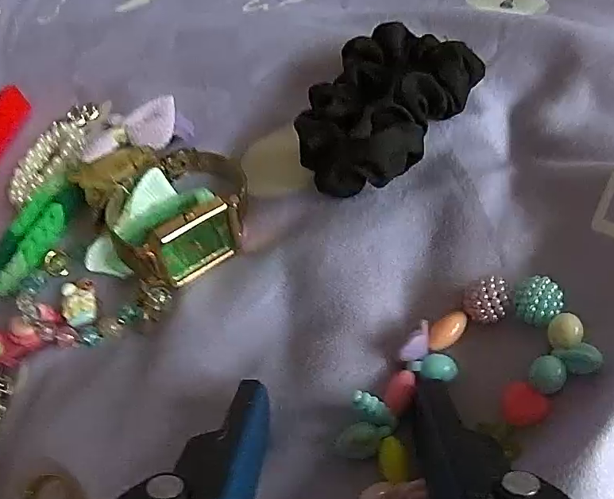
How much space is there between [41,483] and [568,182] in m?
0.195

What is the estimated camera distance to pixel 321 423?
119mm

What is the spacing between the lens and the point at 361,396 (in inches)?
4.54

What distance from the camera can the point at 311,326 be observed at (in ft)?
0.456

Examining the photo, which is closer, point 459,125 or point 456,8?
point 459,125

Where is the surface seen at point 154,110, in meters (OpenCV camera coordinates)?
(-0.066, -0.060, 0.199)

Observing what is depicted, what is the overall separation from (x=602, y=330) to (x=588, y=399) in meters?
0.019

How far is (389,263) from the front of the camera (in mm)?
145

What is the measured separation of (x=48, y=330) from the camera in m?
0.172

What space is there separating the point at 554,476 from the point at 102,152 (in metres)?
0.203

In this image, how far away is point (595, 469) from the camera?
7.8 centimetres

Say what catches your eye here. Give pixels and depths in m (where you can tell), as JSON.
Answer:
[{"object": "bead bracelet", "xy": [486, 375]}, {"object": "watch", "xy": [188, 248], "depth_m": 0.164}]

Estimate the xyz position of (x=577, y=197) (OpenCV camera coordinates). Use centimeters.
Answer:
(8.2, -1.7, 13.3)

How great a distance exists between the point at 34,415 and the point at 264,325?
0.306 ft

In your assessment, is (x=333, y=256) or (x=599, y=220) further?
(x=333, y=256)

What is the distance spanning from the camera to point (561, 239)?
4.99 inches

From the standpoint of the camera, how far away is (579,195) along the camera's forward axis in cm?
13.3

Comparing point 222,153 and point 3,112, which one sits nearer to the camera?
point 222,153
